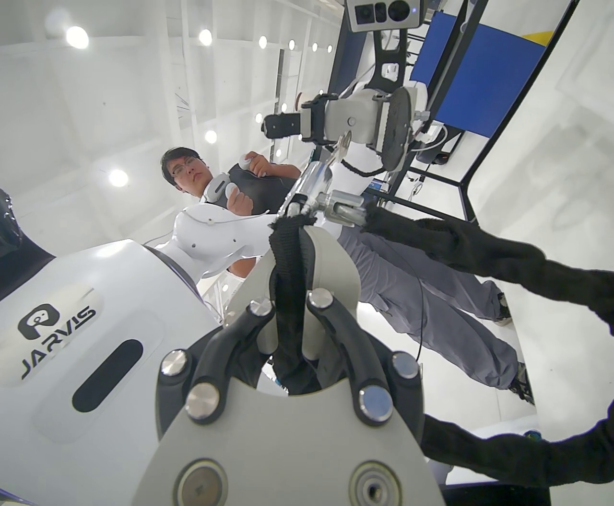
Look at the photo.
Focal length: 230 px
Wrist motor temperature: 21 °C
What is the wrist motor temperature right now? The wrist motor temperature is 21 °C.
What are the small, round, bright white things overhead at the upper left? They are ceiling lights.
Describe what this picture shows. A robot's gripper is in the foreground beside a white robot body, with a person holding white controllers standing behind it in a bright room with ceiling lights.
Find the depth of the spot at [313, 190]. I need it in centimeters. 12.5
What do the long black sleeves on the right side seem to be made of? They seem to be made of fabric.
